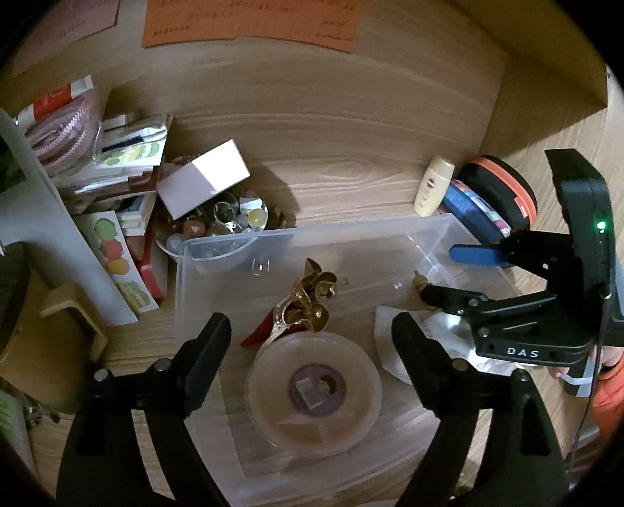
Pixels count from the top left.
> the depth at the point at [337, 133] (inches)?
Estimated at 10 in.
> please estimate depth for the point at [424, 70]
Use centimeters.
I'd say 22 cm.
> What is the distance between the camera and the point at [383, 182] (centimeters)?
Looks like 33 cm.
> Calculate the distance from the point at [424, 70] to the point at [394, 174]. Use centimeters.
I'd say 16 cm.
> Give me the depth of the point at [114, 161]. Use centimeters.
10 cm.
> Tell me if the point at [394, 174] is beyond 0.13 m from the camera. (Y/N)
Y
